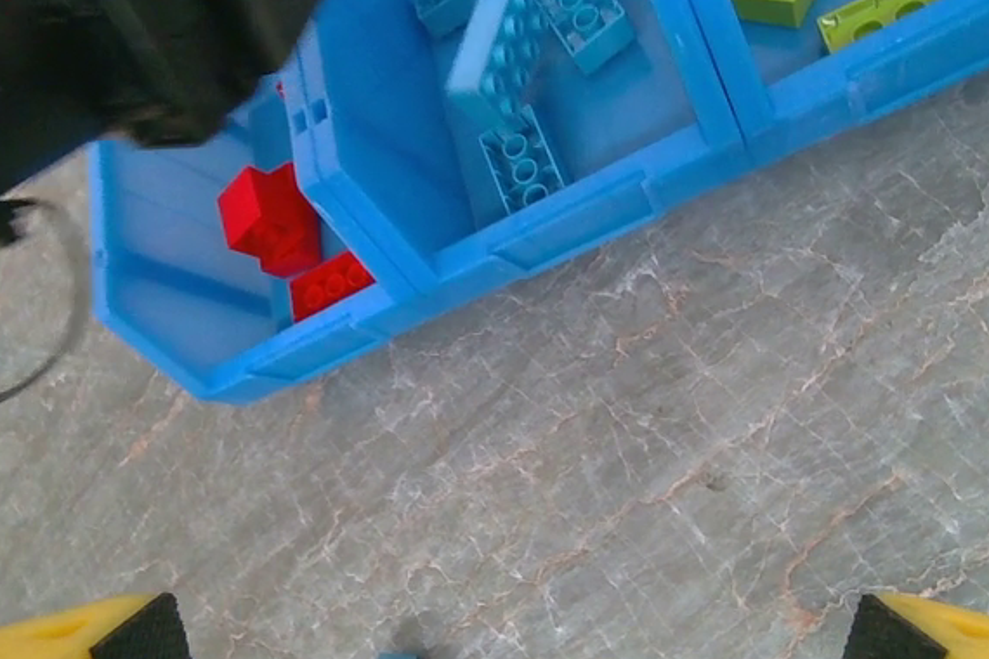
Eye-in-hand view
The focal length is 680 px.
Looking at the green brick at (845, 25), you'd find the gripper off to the left in this shot.
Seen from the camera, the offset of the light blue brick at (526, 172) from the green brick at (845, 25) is 13.4cm left, 4.7cm down and 5.5cm forward.
